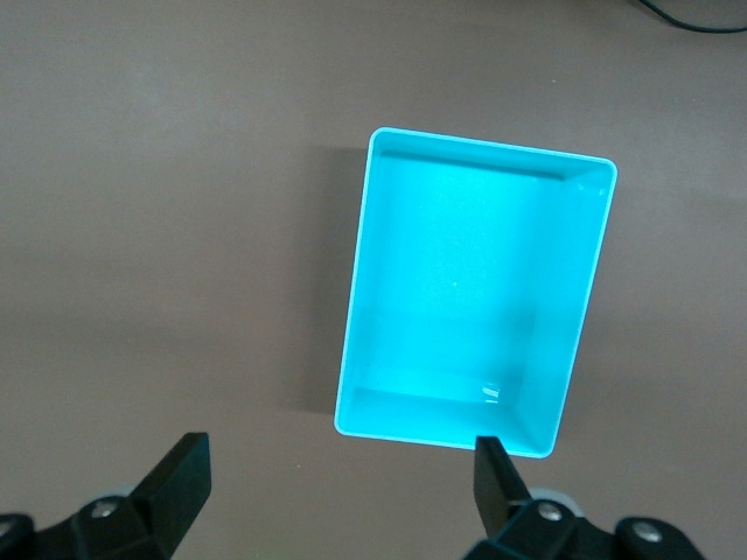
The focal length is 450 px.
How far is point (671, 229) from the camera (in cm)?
54.5
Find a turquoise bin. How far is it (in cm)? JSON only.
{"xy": [481, 232], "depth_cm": 54.6}
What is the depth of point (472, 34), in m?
0.505
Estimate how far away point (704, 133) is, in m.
0.524
